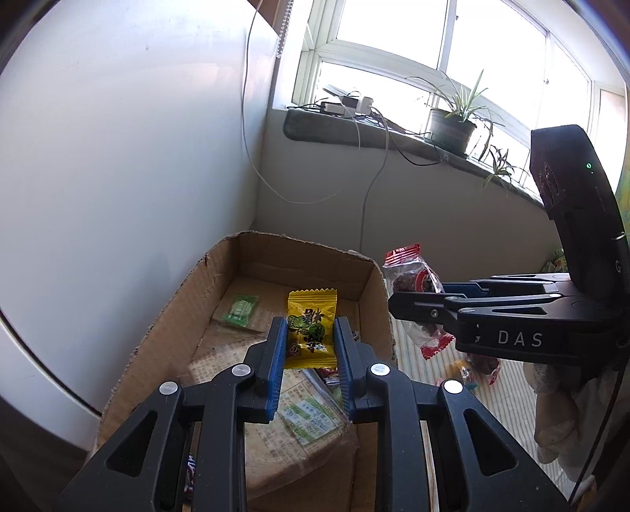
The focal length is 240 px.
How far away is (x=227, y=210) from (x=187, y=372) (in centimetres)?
34.1

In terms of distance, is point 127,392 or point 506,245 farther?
point 506,245

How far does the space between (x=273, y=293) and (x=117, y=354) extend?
0.184 metres

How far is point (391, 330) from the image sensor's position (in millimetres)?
180

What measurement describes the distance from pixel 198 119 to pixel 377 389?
0.313 m

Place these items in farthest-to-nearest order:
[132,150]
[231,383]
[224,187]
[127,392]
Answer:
[224,187]
[132,150]
[127,392]
[231,383]

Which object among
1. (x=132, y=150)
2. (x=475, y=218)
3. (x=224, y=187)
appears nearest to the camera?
(x=132, y=150)

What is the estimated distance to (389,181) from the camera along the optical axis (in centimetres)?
57.2

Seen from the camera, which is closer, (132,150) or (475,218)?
(132,150)

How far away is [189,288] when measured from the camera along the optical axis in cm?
18.7

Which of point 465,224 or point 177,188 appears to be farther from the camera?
point 465,224

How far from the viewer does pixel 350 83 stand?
1.028 m

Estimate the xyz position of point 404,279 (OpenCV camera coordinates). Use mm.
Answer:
(62, 12, 151)

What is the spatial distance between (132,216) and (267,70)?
0.454m

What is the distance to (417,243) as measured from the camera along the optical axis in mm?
658

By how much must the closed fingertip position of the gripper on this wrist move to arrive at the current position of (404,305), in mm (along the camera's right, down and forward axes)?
(58, -8, 7)

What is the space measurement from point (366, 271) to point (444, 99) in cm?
60.0

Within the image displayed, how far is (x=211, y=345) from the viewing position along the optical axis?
0.657ft

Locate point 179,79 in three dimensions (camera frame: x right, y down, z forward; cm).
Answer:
(-13.1, -18.3, 16.4)

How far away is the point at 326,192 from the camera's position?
23.94 inches

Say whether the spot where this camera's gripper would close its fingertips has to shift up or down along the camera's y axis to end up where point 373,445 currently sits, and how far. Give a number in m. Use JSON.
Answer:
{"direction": "down", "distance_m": 0.093}

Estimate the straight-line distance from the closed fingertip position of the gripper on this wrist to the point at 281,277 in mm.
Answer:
156

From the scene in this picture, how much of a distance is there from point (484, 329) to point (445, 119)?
66.1cm

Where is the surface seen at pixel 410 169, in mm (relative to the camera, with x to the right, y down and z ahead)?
(256, -235, 548)

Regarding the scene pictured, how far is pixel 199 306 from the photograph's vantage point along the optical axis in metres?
0.202

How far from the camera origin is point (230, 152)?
370mm

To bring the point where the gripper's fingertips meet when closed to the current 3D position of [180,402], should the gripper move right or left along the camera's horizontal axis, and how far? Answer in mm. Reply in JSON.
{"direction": "left", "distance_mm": 41}
